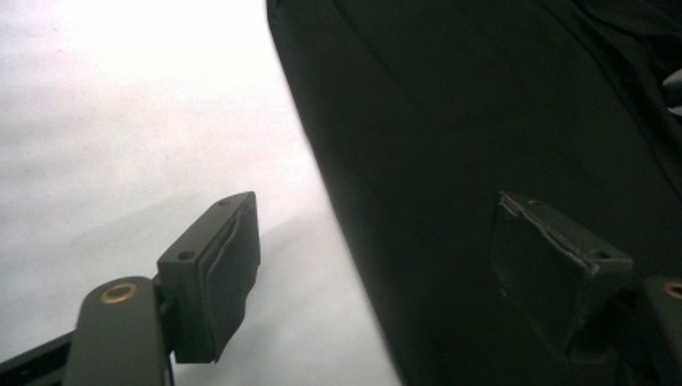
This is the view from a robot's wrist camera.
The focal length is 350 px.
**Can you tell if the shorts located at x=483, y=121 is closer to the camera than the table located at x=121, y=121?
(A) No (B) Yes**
A

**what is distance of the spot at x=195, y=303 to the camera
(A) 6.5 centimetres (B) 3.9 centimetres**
A

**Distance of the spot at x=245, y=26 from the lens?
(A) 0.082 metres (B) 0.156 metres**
B

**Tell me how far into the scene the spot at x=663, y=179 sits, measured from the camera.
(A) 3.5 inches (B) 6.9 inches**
B

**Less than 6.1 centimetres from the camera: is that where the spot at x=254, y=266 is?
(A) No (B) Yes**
A

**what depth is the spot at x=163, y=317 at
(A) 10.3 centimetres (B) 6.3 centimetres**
B

